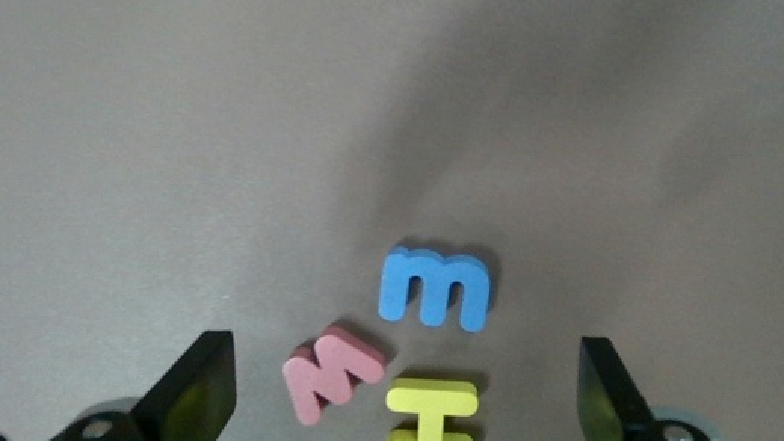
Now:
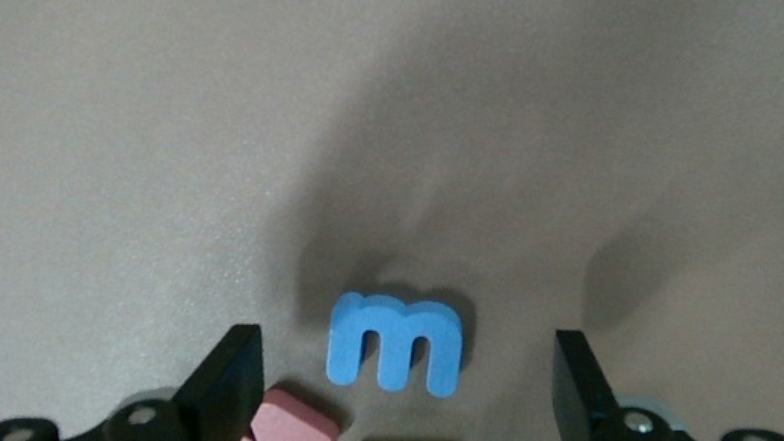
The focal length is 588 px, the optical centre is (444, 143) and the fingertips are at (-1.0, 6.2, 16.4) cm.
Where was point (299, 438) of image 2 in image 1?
[355, 364]
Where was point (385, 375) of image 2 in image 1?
[427, 313]
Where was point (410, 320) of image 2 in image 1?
[447, 269]
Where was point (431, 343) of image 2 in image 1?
[465, 288]
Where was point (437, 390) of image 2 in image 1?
[468, 327]
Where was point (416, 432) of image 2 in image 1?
[450, 362]
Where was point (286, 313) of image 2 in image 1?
[342, 264]
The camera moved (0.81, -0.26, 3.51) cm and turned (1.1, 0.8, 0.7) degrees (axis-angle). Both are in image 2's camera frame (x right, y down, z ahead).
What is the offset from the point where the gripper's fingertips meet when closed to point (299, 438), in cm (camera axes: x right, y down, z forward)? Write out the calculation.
Match in image 1: (355, 364)
Lens distortion: small
Corrected for the turn = (355, 364) rotated by (-1.1, -0.8, -0.7) degrees = (349, 379)
Disparity in y = 379 - 438 = -59 px
Pixels from centre = 379 - 143 = 236 px
Depth = (focal length * move down - pixels from centre * move ahead) / disparity = (588 * (-0.26) - 236 * 3.51) / (-59) = (-152.88 - 828.36) / (-59) = -981.24 / (-59) = 16.6 cm
Right of the camera = (x - centre x) * depth / focal length = (299 - 444) * 16.6 / 588 = -4.1 cm
Down from the camera = (y - centre y) * depth / focal length = (438 - 143) * 16.6 / 588 = 8.3 cm
From the fingertips = (right, down, depth) - fingertips = (-4.1, 8.3, 16.6) - (-1.0, 6.2, 16.4) = (-3.1, 2.1, 0.2) cm
Between the fingers? no
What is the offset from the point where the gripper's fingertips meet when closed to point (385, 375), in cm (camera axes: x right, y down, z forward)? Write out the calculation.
Match in image 1: (427, 313)
Lens distortion: small
Corrected for the turn = (427, 313) rotated by (-1.1, -0.8, -0.7) degrees = (421, 326)
Disparity in y = 326 - 375 = -49 px
Pixels from centre = 326 - 143 = 183 px
Depth = (focal length * move down - pixels from centre * move ahead) / disparity = (588 * (-0.26) - 183 * 3.51) / (-49) = (-152.88 - 642.33) / (-49) = -795.21 / (-49) = 16.2 cm
Right of the camera = (x - centre x) * depth / focal length = (385 - 444) * 16.2 / 588 = -1.6 cm
Down from the camera = (y - centre y) * depth / focal length = (375 - 143) * 16.2 / 588 = 6.4 cm
From the fingertips = (right, down, depth) - fingertips = (-1.6, 6.4, 16.2) - (-1.0, 6.2, 16.4) = (-0.6, 0.2, -0.2) cm
Between the fingers? yes
